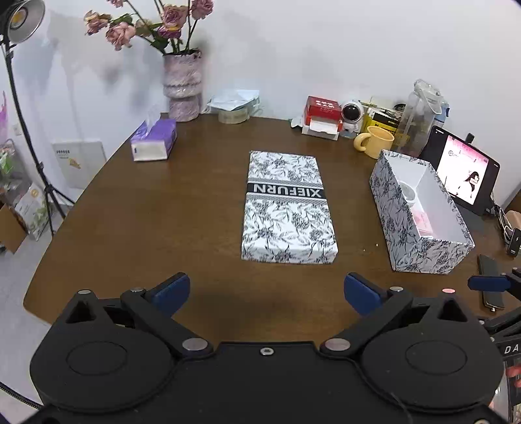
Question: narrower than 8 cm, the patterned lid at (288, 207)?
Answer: no

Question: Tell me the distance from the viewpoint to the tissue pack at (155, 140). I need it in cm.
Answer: 53.1

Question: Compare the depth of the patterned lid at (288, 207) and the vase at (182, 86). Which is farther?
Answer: vase

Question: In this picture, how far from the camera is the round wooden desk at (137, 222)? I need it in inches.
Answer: 16.9

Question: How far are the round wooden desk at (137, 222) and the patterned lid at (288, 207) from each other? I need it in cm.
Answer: 29.5

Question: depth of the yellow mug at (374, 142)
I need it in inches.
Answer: 26.0

